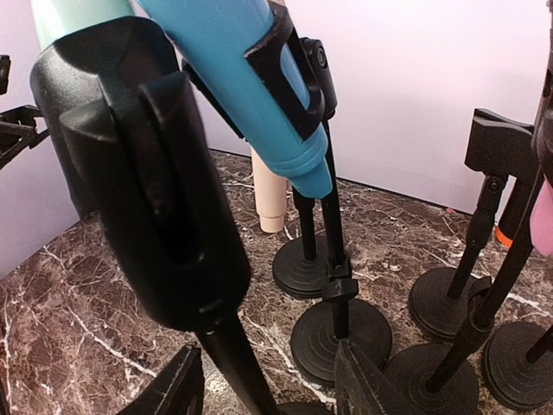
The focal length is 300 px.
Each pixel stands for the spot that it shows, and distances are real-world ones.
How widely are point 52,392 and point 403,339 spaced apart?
0.460 metres

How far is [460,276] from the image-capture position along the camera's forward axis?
10.80 inches

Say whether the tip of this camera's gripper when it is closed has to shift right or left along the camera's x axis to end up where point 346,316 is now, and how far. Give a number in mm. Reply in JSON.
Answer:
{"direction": "right", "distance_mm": 75}

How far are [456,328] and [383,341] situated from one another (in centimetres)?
9.2

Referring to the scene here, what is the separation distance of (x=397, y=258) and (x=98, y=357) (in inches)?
17.40

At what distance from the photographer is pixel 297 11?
0.460 meters

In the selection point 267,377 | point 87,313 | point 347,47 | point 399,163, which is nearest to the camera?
point 267,377

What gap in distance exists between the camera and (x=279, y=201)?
288 millimetres

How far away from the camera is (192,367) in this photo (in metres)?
0.076

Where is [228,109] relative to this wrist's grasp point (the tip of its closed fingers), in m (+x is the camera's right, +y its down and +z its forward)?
(-0.014, -0.087, 0.006)

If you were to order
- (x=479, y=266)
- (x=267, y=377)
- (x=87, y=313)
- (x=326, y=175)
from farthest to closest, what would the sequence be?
(x=87, y=313)
(x=479, y=266)
(x=267, y=377)
(x=326, y=175)

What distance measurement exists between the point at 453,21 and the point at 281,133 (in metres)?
0.412

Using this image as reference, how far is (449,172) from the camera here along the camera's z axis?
44.8cm

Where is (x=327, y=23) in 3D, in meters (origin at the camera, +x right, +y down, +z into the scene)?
(0.104, -0.321, 0.441)

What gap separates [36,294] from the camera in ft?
1.420

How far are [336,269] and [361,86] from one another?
15.15 inches

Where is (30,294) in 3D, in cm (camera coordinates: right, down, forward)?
(-46.5, 16.8, 43.3)

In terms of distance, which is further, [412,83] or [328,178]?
[412,83]

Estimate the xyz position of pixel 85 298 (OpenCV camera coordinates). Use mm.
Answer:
(-304, 150, 414)

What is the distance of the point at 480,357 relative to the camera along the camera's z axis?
24.4 centimetres

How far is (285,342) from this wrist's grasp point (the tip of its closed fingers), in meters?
0.250

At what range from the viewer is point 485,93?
339 millimetres

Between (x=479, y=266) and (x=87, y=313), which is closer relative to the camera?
(x=479, y=266)

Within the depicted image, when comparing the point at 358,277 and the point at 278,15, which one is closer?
the point at 278,15

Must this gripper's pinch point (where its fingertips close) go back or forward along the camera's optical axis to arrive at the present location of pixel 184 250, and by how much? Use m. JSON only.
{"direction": "back", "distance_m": 0.049}

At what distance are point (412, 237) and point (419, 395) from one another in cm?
25.3

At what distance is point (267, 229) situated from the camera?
0.305 m
